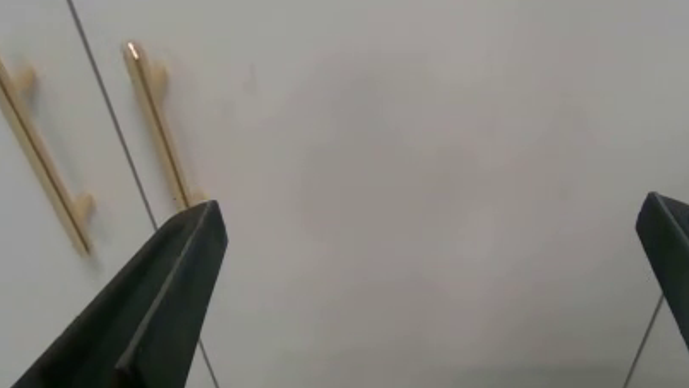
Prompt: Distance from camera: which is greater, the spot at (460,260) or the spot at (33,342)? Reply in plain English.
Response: Looks like the spot at (33,342).

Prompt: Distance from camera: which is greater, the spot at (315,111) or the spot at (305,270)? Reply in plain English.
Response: Looks like the spot at (305,270).

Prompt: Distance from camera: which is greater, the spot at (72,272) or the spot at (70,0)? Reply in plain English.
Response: Looks like the spot at (72,272).

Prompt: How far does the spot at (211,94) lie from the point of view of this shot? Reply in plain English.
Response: 0.341 m.

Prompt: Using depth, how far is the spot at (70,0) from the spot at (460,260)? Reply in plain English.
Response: Approximately 0.297 m.

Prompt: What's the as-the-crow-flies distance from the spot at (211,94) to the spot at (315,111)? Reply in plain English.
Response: That's roughly 0.062 m.

